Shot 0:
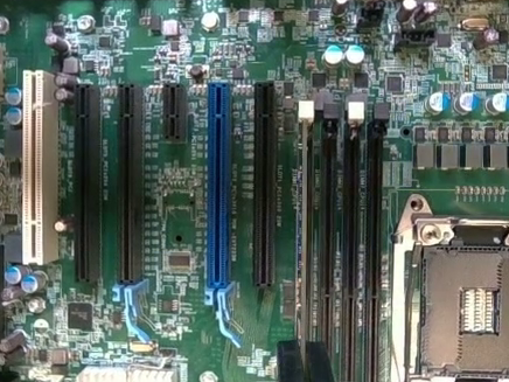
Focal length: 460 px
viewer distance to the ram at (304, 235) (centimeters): 21
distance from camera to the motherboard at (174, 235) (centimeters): 22
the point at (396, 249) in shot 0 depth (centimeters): 21
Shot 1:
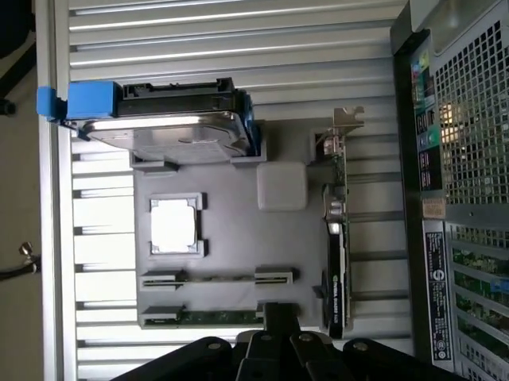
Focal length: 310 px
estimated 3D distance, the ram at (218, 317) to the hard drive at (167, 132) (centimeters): 20
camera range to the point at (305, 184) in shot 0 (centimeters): 20
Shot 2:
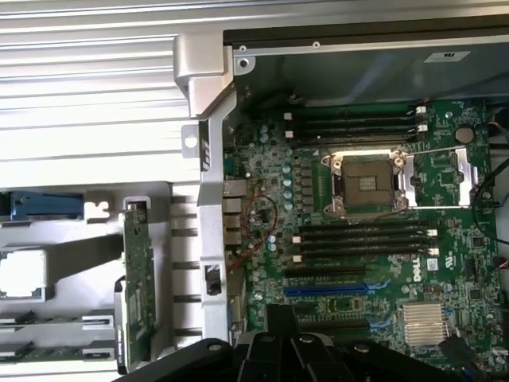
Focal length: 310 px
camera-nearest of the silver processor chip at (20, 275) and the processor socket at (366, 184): silver processor chip
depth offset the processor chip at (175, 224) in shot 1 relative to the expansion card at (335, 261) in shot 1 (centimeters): 7
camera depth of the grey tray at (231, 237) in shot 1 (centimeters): 32
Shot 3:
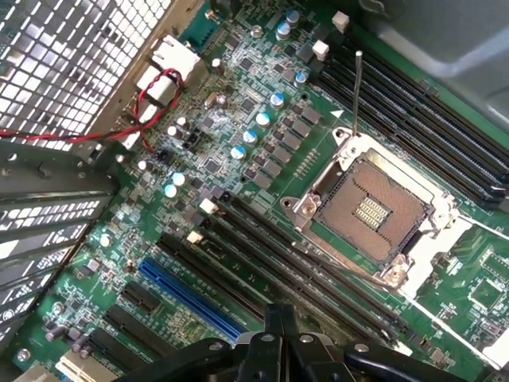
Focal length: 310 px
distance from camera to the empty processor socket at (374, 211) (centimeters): 20
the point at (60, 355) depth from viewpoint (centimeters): 22
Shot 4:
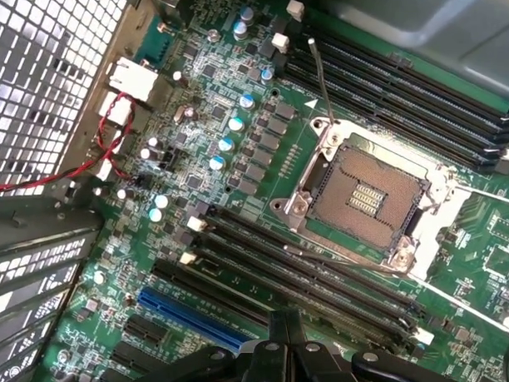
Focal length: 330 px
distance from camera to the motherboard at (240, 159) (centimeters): 21
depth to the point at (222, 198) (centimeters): 21
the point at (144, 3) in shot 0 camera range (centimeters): 21
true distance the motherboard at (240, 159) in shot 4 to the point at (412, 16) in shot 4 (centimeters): 12
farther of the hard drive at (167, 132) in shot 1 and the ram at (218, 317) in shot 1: ram
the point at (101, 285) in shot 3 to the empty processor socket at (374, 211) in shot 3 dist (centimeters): 19
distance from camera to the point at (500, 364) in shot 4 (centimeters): 20
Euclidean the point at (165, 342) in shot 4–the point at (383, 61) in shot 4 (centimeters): 22
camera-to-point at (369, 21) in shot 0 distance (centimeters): 20
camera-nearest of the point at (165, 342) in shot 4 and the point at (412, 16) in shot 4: point at (412, 16) in shot 4
